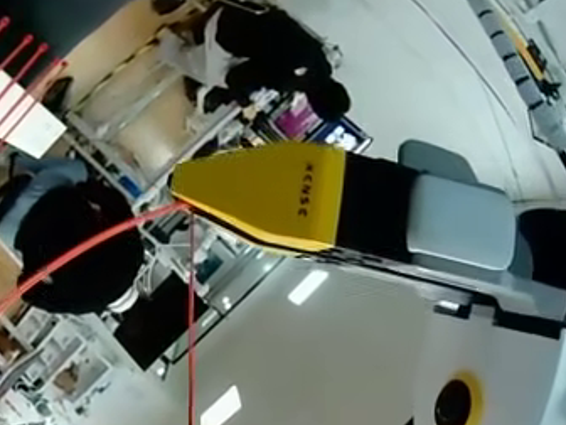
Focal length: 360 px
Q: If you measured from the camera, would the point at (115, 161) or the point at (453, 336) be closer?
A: the point at (453, 336)
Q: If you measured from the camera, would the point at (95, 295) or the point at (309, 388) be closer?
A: the point at (95, 295)
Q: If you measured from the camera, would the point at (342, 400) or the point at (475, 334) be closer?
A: the point at (475, 334)
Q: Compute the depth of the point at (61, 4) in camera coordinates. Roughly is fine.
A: ~0.4 meters
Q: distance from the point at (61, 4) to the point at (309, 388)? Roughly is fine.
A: ~3.0 meters
